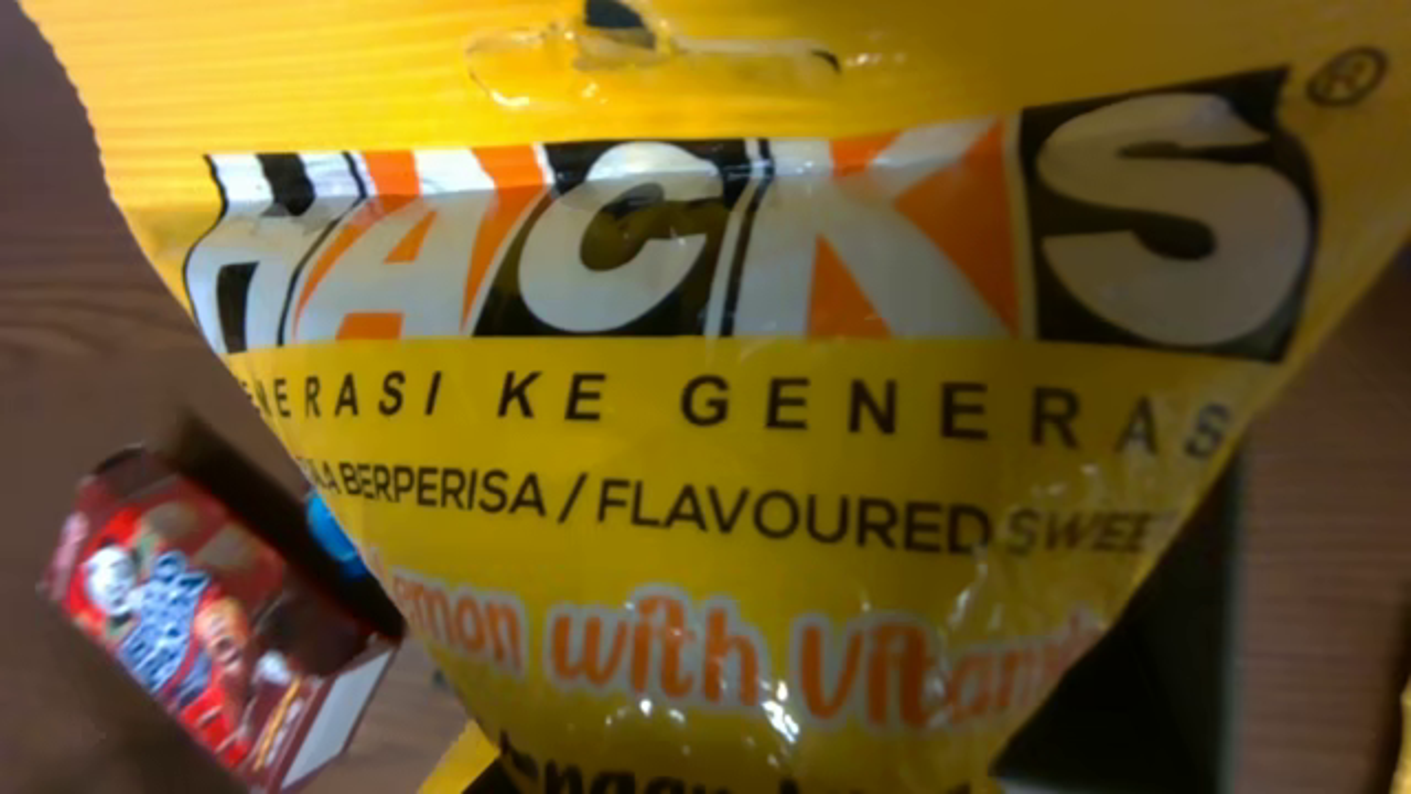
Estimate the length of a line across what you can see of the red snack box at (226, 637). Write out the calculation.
Actual span ~ 14.5 cm
Opposite edges: (71, 517), (351, 734)
Span in pixels = sqrt((351 - 71)**2 + (734 - 517)**2) = 354 px
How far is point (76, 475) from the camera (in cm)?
35.0
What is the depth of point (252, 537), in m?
0.294
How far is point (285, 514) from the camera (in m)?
0.315
